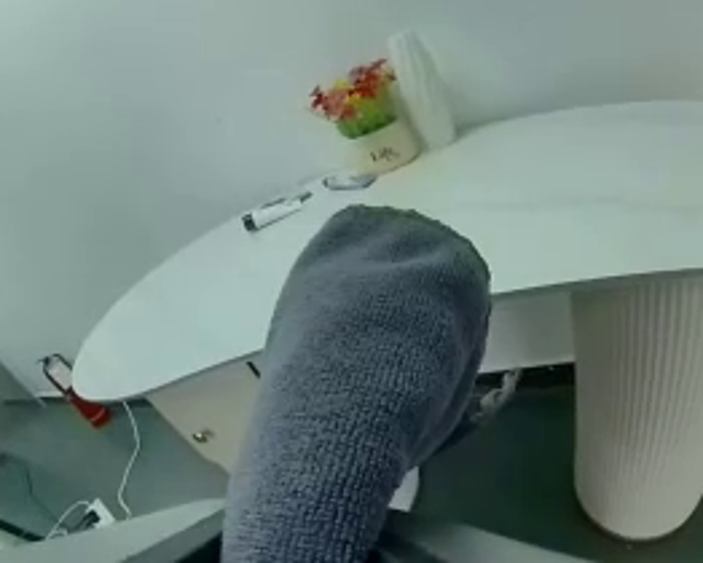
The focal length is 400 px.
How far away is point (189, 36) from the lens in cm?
75.7

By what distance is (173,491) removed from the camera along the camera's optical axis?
1264mm

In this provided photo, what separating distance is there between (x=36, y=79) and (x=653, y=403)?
1.543 m

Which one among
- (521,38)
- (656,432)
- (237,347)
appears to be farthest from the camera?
(521,38)

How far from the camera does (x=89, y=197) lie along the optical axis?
1.082 m

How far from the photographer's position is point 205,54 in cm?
77.7

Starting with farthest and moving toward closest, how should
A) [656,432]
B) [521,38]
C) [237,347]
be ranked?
[521,38], [656,432], [237,347]

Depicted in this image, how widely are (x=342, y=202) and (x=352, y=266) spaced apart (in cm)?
62.2

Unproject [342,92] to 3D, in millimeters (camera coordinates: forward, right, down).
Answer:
(656, -10, -319)

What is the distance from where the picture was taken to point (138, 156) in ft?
3.158

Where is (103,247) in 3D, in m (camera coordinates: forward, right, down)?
(1.195, -0.824, -0.124)

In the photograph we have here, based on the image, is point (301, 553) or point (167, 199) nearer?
point (301, 553)

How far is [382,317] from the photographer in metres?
0.096

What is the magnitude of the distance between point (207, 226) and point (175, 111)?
0.313 m

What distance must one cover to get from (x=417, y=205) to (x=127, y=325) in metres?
0.551

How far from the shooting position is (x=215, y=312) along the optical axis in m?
0.559

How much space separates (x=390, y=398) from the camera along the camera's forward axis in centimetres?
8.6

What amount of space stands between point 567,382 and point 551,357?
0.091 meters

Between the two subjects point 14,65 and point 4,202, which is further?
point 4,202

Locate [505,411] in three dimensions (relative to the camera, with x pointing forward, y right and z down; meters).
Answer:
(1.077, 0.435, 0.354)

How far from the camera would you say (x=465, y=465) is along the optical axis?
3.256 ft

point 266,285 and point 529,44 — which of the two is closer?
point 266,285

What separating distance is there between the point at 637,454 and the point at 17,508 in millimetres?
2492
